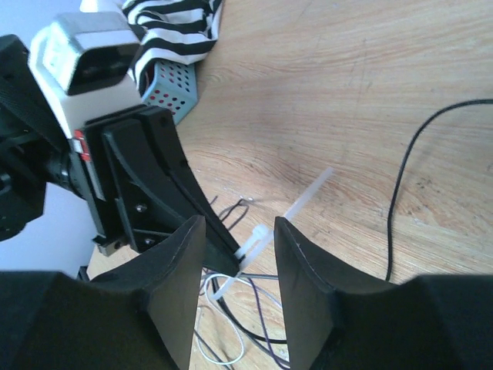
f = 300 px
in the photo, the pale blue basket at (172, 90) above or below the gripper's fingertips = above
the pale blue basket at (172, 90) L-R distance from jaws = left: 11.3 cm
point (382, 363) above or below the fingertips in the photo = below
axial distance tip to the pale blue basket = 33.2 cm
